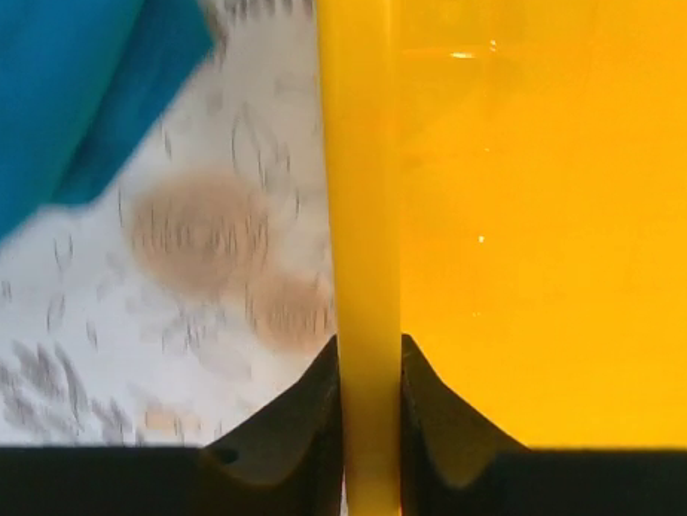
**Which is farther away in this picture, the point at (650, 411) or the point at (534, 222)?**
point at (650, 411)

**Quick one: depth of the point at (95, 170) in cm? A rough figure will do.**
17

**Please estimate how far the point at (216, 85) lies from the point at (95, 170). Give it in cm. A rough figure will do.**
4

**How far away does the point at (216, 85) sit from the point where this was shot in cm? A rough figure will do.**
17

